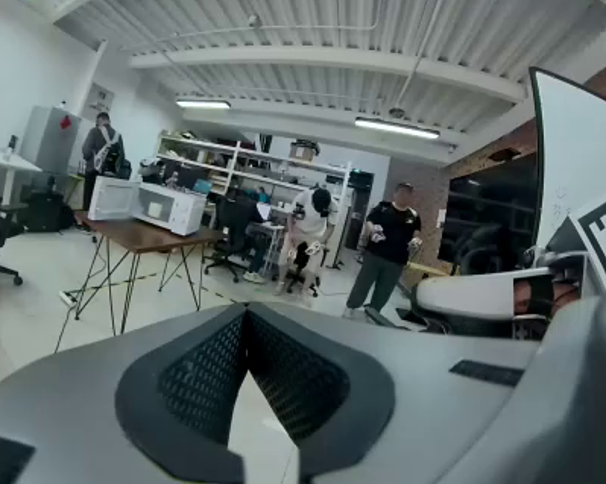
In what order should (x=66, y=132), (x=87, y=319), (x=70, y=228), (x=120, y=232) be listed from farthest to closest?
(x=70, y=228)
(x=66, y=132)
(x=87, y=319)
(x=120, y=232)

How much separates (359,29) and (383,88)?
116.4 cm

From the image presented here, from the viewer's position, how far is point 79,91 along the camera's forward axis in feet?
6.12

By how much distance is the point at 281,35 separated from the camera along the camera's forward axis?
186.7 centimetres

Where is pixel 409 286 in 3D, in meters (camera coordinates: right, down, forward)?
(2.179, 0.946, 4.792)

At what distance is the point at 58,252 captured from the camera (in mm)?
1565

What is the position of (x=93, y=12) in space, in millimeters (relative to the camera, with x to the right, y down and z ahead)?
(-2522, -2776, 1141)

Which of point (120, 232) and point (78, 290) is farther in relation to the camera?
point (78, 290)

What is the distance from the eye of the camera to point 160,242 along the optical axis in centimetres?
104.9

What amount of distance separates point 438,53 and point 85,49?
4720 mm

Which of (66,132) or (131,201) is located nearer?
(131,201)

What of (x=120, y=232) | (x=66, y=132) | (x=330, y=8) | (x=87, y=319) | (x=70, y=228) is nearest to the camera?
(x=120, y=232)

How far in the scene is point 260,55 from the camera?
2070mm

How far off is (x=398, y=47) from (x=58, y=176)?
441.8cm

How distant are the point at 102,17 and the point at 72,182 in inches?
95.07

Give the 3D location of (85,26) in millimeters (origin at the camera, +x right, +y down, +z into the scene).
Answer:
(-2943, -2906, 1335)

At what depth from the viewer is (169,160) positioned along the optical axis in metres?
3.92

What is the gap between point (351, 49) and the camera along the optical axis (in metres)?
1.94

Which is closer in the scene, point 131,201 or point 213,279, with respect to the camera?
point 131,201

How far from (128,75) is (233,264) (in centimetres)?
366.2

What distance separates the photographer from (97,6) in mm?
1069

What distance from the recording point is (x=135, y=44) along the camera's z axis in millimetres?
1961

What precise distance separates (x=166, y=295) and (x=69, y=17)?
399.3cm
